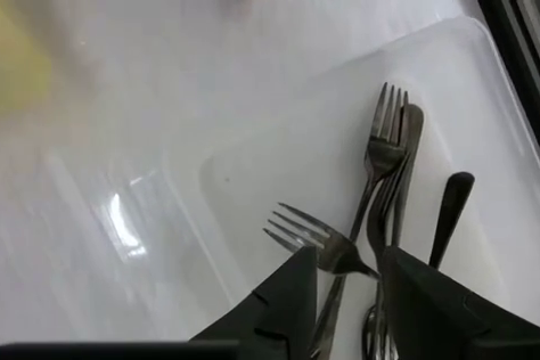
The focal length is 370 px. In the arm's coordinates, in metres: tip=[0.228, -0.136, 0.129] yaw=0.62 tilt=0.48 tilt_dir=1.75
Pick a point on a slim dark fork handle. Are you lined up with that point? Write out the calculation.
Slim dark fork handle: pixel (459, 182)
Where the gripper would land: (297, 249)
Offset right in the image ≈ 0.115 m
Offset up in the image ≈ 0.047 m
Image right, in the arm's axes = (cos(yaw), sin(yaw)) = (cos(0.62), sin(0.62)) = (0.814, 0.581)
Image up, in the arm's axes = (-sin(yaw), cos(yaw)) = (-0.581, 0.814)
Move = offset right × image right + offset up × image up = 0.115 × (0.814, 0.581) + 0.047 × (-0.581, 0.814) = (0.066, 0.105) m
Target = tip + move = (0.228, -0.136) + (0.066, 0.105) = (0.294, -0.031) m
Length of the move = √(0.066² + 0.105²) = 0.124 m
Lined up (within 0.02 m)? 0.124 ≥ 0.02, so no
